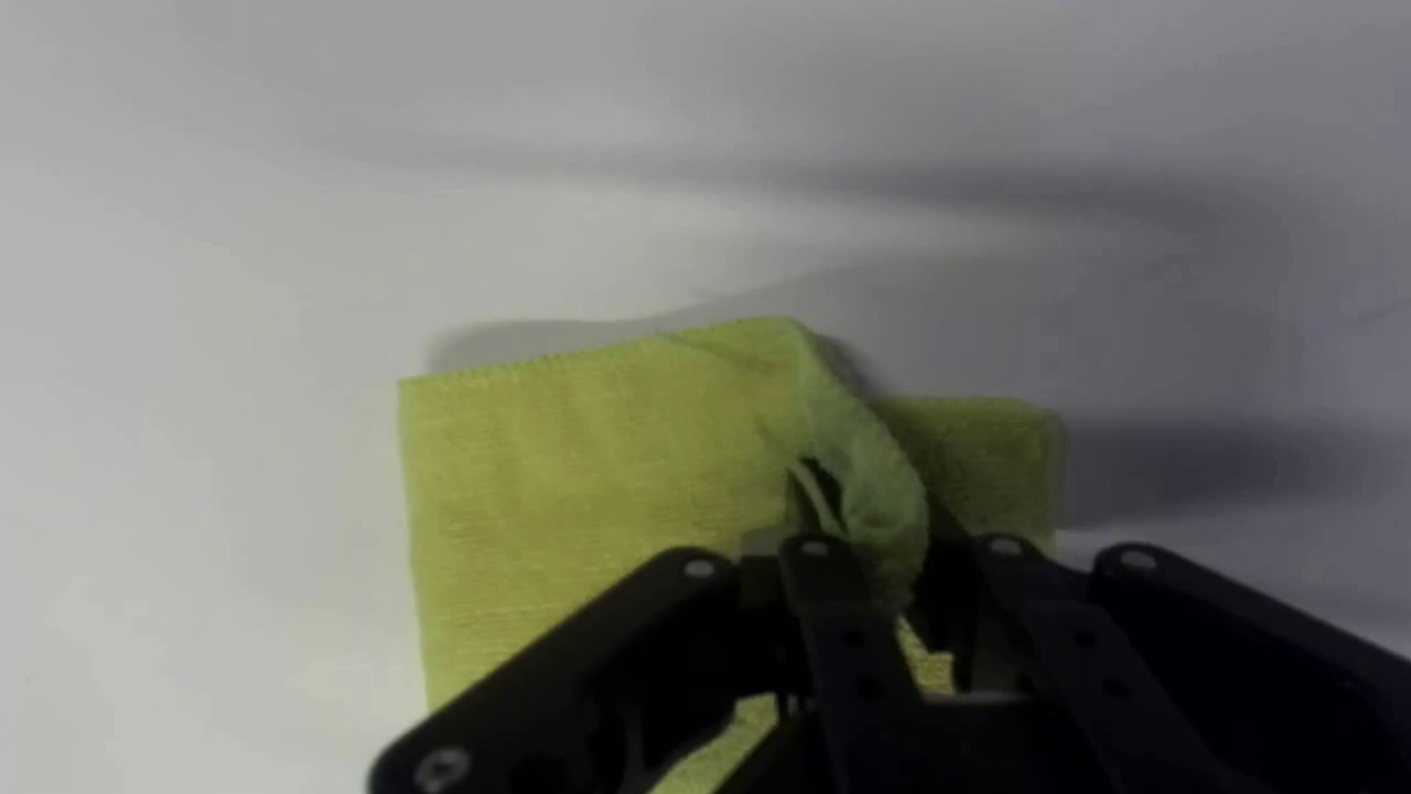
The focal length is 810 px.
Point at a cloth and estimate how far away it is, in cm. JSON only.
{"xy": [604, 455], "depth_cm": 17.7}
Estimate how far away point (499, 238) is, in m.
0.186
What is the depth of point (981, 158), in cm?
16.1
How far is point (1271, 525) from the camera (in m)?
0.158
